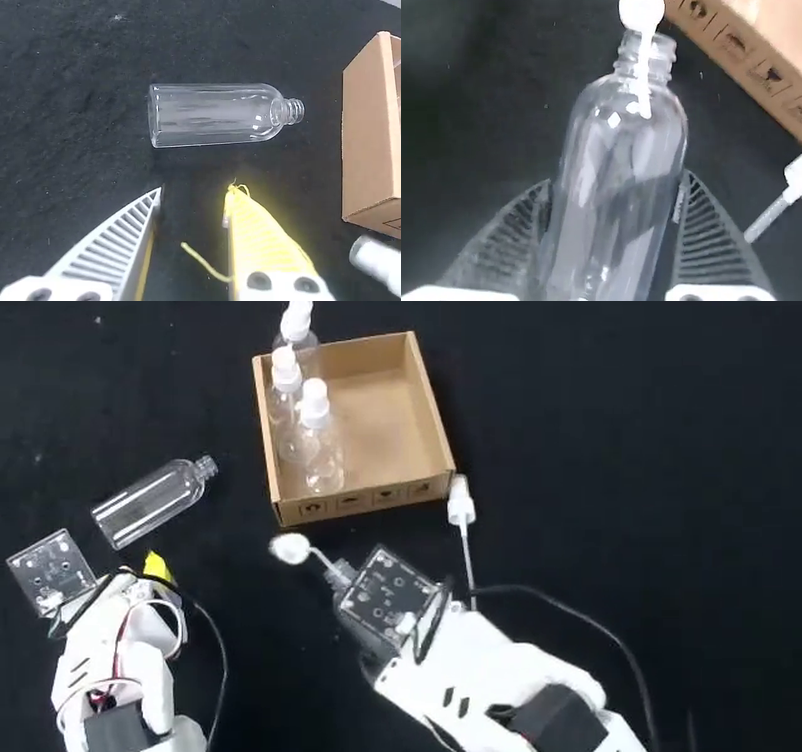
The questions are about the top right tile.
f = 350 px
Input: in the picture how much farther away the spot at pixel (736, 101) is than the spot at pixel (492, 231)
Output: By about 12.9 cm.
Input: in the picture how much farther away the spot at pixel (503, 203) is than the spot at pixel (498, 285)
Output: By about 11.3 cm.
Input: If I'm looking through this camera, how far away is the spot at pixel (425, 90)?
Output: The camera is 22.0 cm from the spot at pixel (425, 90).
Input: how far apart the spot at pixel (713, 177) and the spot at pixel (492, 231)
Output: Straight line: 16.0 cm.
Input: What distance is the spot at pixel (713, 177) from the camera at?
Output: Close to 23.0 cm.
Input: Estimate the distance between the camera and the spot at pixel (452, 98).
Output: Estimated at 22.1 cm.
